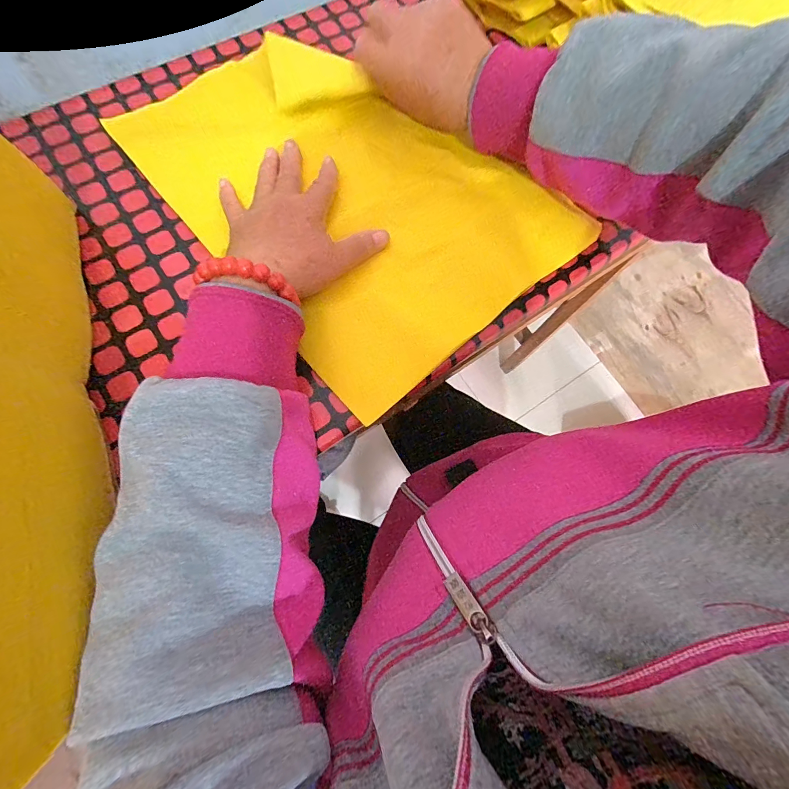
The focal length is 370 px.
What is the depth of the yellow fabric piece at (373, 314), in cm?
32.4
